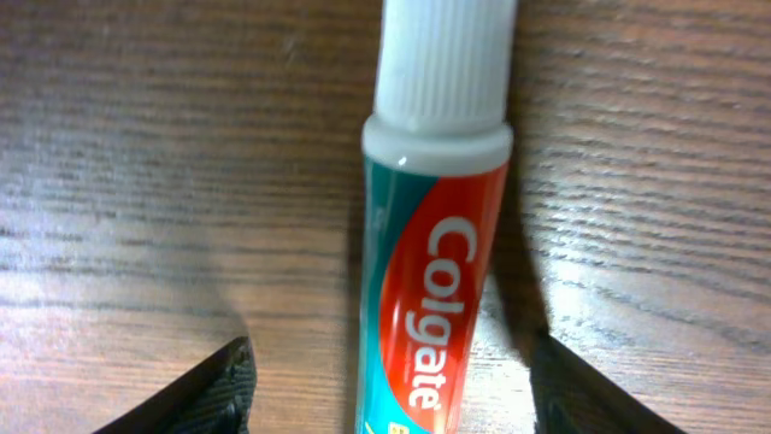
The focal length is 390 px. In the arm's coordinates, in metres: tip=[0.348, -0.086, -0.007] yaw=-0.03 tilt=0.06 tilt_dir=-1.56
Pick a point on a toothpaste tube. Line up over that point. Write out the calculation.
Toothpaste tube: at (437, 138)
Where the gripper would land: (381, 359)
Gap right in the picture ≈ 0.007 m
Gap up in the picture ≈ 0.059 m
Picture right, in the arm's axes = (cos(yaw), sin(yaw)) = (cos(-0.03), sin(-0.03)) = (1.000, -0.030)
Picture up, in the arm's axes = (-sin(yaw), cos(yaw)) = (0.030, 1.000)
Move = gap right * picture right + gap up * picture up = 0.007 * (1.000, -0.030) + 0.059 * (0.030, 1.000) = (0.009, 0.059) m
New position = tip + move = (0.348, -0.086) + (0.009, 0.059) = (0.357, -0.027) m
Length of the move = sqrt(0.009^2 + 0.059^2) = 0.060 m
Already lined up (within 0.02 m)? 0.060 >= 0.02, so no
